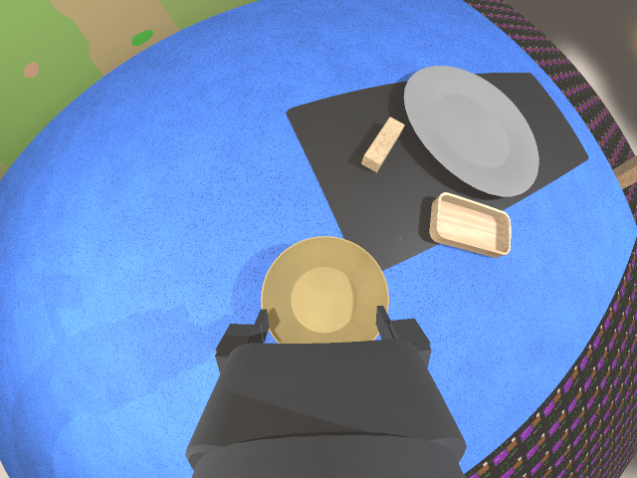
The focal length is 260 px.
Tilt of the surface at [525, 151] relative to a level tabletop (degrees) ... 21
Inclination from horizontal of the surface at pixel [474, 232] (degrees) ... 0
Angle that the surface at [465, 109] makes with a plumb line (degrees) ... 90
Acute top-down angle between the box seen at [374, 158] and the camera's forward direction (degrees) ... 28
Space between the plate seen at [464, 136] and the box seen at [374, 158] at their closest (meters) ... 0.008
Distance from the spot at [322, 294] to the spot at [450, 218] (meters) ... 0.164
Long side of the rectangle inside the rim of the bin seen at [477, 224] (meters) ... 0.097
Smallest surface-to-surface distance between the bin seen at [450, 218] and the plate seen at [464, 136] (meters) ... 0.015
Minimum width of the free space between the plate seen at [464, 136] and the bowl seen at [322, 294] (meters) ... 0.143
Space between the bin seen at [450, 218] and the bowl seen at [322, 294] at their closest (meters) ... 0.081
